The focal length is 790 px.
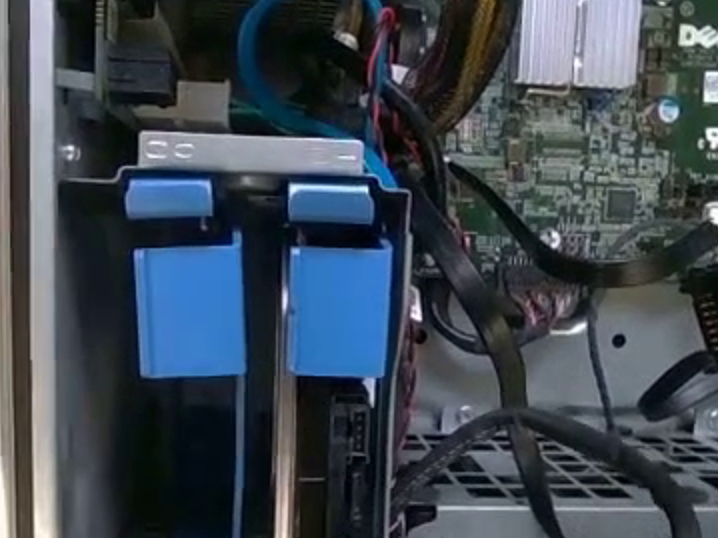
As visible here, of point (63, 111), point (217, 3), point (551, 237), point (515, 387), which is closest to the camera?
point (63, 111)

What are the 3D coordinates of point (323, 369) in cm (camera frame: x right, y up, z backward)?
(-0.7, -2.0, -16.0)

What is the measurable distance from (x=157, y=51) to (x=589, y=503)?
0.567 ft

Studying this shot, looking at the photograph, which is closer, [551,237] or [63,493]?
[63,493]

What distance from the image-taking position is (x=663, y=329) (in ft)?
1.07

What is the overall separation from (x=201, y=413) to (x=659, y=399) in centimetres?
17.0

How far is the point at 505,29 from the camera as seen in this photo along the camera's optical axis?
225 mm

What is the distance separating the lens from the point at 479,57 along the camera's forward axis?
0.23 metres

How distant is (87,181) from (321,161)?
4.6 centimetres

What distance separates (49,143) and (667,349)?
0.27 metres

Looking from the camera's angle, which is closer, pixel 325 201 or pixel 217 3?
pixel 325 201

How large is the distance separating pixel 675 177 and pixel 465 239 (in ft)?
0.28

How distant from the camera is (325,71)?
235mm

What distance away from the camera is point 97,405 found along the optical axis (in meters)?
0.19

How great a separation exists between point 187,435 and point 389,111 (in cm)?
14.9

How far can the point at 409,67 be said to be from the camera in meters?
0.27

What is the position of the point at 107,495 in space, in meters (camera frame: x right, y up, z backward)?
(-0.069, -0.062, -0.209)

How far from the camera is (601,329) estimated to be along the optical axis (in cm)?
32.4

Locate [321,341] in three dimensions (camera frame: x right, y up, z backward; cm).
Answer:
(-0.8, -1.5, -15.9)

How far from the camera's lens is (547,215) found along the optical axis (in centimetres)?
30.5

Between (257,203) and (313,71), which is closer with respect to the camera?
(257,203)

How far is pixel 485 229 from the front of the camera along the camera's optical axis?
0.991ft

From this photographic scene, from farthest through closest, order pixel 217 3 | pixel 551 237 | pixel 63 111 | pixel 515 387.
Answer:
pixel 551 237 → pixel 217 3 → pixel 515 387 → pixel 63 111
